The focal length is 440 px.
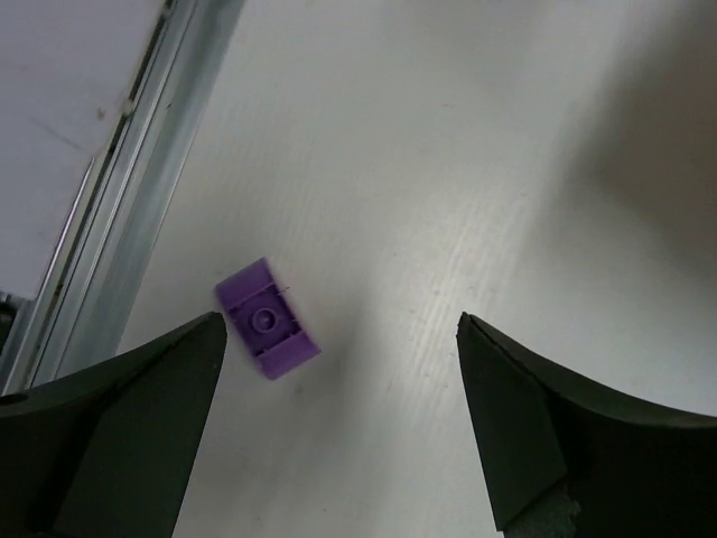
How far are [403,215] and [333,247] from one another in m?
0.045

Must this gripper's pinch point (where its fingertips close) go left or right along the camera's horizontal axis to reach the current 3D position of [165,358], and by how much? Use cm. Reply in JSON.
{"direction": "left", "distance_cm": 4.1}

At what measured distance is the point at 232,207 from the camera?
0.251 meters

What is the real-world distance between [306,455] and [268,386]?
45mm

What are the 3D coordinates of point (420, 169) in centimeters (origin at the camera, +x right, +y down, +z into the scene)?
(3.6, -6.2, 25.8)

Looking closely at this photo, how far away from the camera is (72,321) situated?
0.243 meters

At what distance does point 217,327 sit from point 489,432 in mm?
93

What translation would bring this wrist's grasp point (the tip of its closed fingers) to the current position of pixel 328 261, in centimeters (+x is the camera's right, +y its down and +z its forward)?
(-1.1, -2.5, 10.4)

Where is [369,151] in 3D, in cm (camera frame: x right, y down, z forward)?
(0.6, -7.2, 25.7)

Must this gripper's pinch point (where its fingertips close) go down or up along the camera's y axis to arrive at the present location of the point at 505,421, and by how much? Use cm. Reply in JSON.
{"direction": "down", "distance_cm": 1.8}

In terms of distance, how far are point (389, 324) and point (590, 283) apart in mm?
124

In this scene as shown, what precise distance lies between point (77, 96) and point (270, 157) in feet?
0.367

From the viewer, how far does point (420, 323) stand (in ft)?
0.838

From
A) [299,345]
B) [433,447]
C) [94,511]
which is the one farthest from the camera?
[433,447]

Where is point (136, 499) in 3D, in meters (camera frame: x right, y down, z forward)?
(-0.048, 0.048, 0.093)

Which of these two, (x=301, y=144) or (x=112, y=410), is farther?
(x=301, y=144)

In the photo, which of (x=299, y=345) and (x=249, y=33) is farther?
(x=249, y=33)

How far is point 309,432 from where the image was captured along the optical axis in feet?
0.820

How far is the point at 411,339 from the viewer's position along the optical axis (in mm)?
255

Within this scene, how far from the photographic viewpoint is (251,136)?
0.253 meters

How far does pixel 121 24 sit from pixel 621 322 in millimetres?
339

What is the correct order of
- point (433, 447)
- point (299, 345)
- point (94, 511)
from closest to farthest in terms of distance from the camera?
point (94, 511) < point (299, 345) < point (433, 447)

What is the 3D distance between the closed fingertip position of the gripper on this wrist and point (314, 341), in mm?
90

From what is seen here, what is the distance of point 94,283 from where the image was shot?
0.246m

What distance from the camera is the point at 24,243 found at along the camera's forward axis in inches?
9.38

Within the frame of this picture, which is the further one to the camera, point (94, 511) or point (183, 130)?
point (183, 130)

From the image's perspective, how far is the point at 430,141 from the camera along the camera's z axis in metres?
0.259
